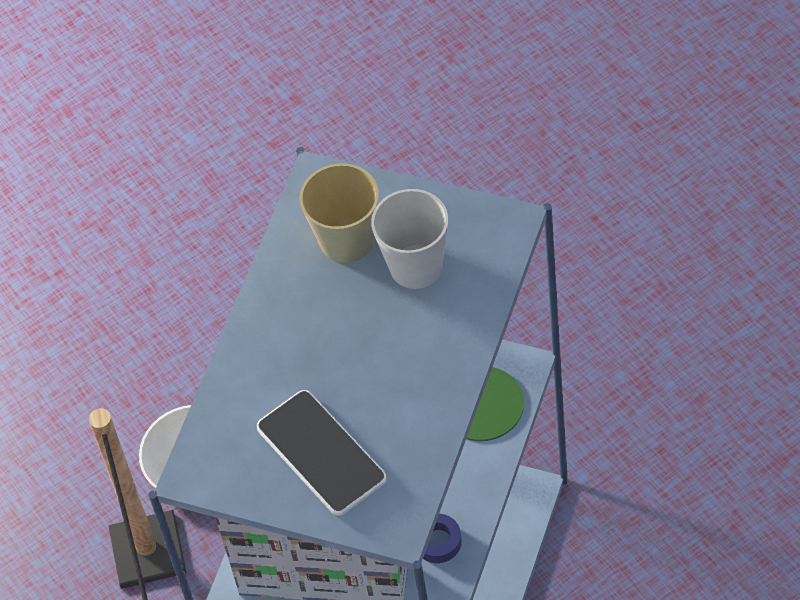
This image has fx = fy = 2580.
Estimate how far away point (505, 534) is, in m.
3.379
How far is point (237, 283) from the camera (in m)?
3.644
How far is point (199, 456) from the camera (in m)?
2.753
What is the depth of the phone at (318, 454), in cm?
285.8
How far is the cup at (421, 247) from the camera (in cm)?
287.3
